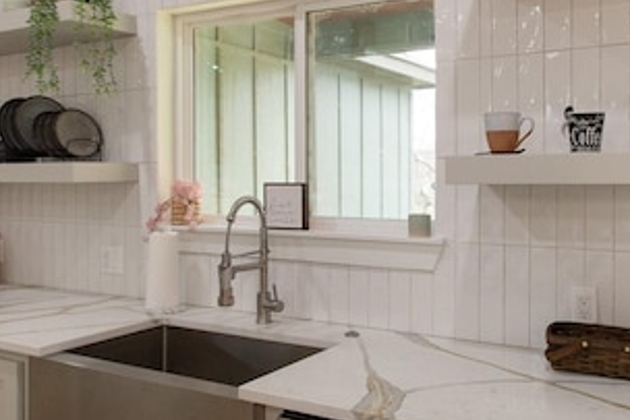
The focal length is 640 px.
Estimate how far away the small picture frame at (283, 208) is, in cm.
217.4
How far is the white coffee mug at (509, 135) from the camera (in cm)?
158.0
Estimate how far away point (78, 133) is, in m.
2.494
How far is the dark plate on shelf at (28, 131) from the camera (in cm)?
256.1
